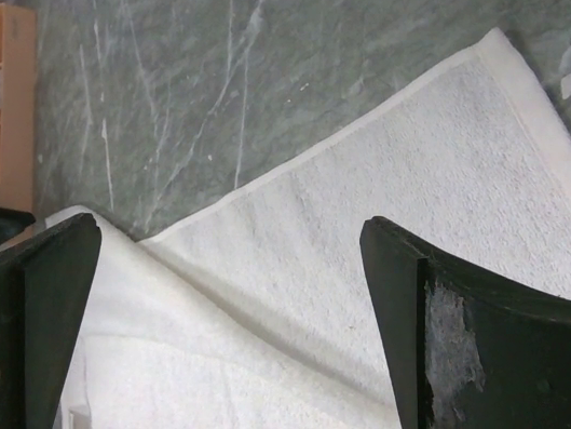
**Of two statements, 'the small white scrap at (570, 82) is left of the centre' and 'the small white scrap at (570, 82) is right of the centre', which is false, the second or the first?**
the first

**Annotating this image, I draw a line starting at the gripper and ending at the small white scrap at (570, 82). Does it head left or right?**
right

